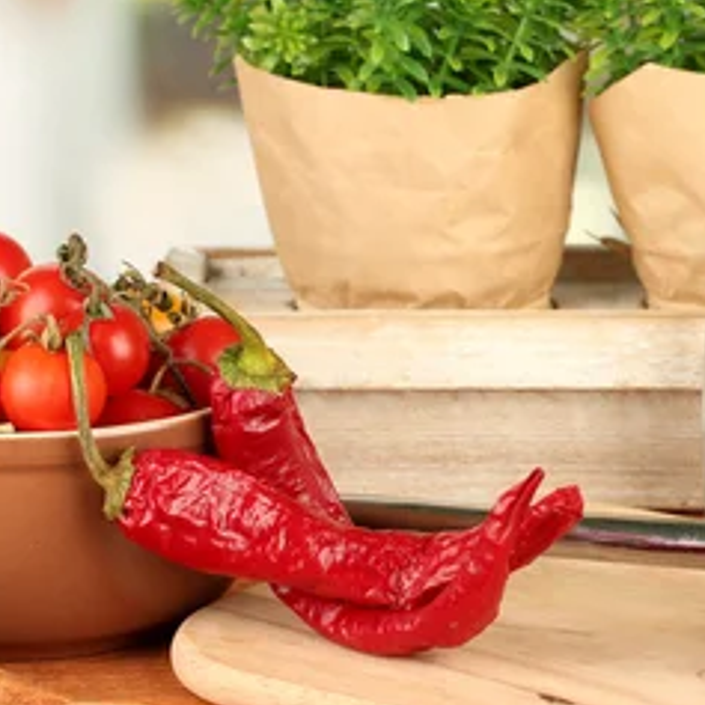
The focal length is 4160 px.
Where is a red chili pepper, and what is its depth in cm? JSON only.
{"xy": [307, 480], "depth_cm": 111.5}
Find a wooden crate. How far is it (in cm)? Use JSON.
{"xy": [536, 385], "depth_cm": 122.3}
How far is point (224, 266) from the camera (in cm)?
132.1
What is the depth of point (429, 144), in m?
1.209
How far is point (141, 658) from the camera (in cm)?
111.3
